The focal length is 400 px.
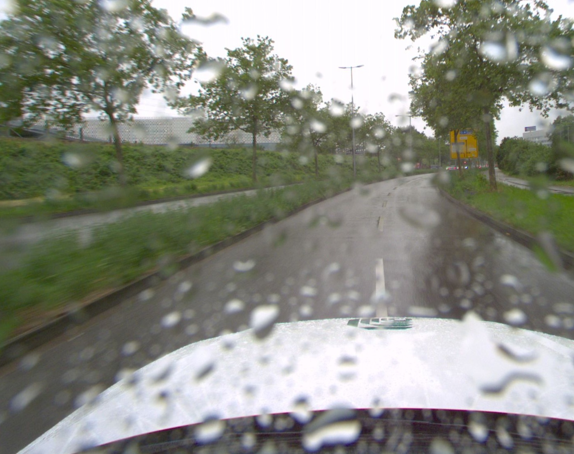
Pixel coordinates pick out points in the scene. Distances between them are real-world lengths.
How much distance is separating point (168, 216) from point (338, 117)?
134ft

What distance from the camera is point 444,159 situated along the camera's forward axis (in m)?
38.6

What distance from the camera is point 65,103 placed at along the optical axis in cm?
2331

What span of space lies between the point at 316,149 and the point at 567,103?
129 ft

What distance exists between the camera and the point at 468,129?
37073mm

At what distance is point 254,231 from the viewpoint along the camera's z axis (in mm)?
9954

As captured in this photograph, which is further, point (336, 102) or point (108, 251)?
point (336, 102)

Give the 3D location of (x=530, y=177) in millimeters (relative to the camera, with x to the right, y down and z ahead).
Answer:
(21351, -4087, 30997)

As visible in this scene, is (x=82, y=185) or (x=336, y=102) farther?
(x=336, y=102)

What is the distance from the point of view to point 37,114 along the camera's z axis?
21434mm

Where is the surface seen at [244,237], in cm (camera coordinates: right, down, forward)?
(-85, 18, 937)

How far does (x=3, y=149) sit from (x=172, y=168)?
16.4 m

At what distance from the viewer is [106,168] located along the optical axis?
46041mm

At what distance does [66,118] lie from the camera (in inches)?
953

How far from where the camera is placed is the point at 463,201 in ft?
47.6

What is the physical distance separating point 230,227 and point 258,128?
2943 cm

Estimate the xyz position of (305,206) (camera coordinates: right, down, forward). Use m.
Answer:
(0.82, -0.83, 15.70)

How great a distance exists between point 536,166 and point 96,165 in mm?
44256

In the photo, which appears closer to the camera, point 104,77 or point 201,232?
point 201,232

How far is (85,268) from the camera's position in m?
5.20

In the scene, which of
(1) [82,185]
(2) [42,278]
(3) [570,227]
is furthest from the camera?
(1) [82,185]

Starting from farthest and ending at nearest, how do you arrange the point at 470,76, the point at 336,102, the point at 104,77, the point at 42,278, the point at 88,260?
the point at 336,102
the point at 104,77
the point at 470,76
the point at 88,260
the point at 42,278

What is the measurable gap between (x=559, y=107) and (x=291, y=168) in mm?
61434
